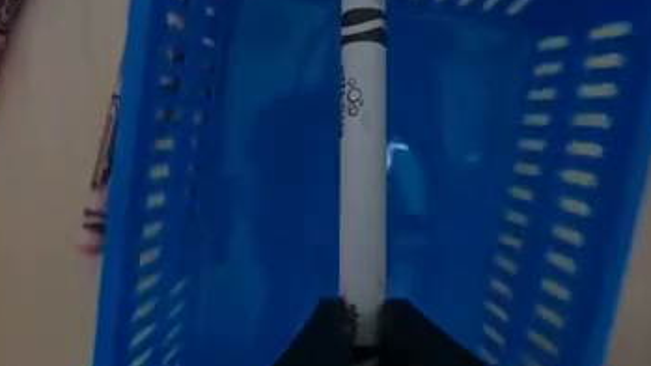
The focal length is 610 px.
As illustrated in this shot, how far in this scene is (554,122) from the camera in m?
0.166

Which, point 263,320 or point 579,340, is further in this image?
point 263,320

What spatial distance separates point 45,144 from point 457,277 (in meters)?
0.133

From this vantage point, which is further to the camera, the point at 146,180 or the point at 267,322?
the point at 267,322

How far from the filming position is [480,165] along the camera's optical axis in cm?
18.5

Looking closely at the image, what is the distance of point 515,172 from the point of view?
0.183m

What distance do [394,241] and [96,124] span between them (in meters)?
0.098

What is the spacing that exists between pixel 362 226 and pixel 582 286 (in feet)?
0.217

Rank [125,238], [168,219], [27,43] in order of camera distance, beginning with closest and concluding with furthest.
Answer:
1. [125,238]
2. [168,219]
3. [27,43]

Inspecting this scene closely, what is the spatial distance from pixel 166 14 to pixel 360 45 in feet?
0.155

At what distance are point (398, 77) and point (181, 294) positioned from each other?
0.295ft

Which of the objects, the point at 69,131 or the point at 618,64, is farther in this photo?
the point at 69,131

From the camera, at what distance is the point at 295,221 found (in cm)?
18.5

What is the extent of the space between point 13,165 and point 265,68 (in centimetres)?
8.3

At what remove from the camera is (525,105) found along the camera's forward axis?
0.600 feet

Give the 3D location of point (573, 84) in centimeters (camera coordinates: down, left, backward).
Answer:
(-2.5, -6.3, -15.9)

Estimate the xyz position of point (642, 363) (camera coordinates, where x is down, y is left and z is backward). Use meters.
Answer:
(0.058, -0.103, -0.194)

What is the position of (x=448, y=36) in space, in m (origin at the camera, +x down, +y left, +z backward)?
(-0.043, -0.036, -0.182)

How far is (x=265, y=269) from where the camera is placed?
0.610ft

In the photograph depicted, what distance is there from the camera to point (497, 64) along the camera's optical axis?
0.599ft

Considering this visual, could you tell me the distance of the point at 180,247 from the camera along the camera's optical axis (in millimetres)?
166

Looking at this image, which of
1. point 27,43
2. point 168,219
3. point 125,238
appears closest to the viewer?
point 125,238

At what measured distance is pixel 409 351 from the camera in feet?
0.268
